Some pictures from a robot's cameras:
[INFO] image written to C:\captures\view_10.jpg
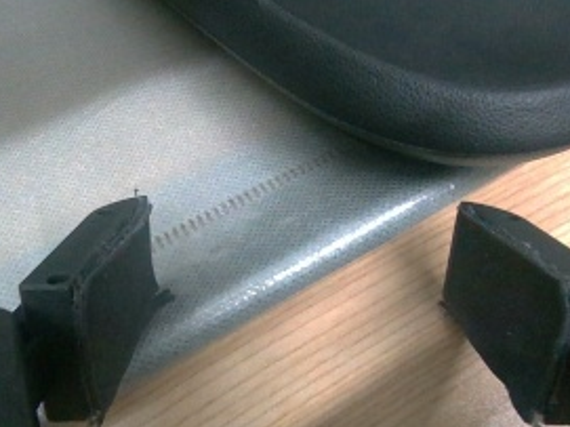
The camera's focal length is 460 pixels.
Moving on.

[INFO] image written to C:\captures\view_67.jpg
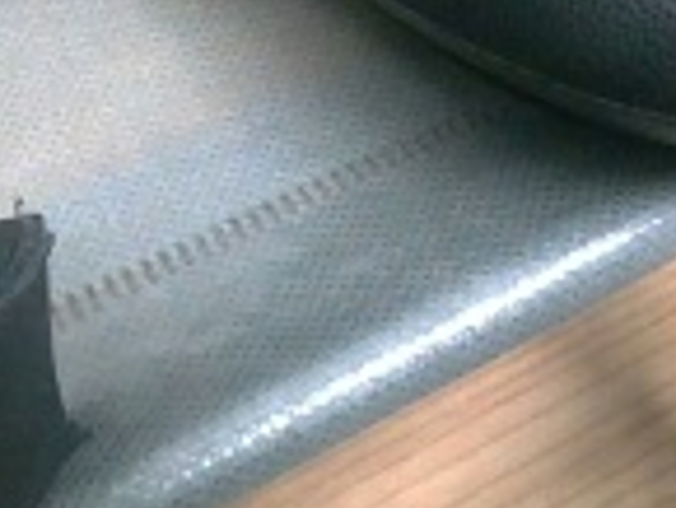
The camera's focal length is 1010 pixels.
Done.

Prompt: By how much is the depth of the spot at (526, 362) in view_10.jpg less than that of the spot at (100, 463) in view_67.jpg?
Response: 3cm

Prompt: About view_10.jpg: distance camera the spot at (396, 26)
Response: around 10cm

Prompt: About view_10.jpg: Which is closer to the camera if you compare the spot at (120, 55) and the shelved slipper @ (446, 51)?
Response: the shelved slipper @ (446, 51)

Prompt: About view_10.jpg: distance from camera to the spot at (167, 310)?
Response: around 10cm

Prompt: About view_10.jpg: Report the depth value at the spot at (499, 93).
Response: around 9cm

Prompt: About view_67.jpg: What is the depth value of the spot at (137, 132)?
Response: around 12cm

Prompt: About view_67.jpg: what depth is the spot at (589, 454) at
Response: around 11cm

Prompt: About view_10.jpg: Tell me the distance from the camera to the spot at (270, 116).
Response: around 13cm

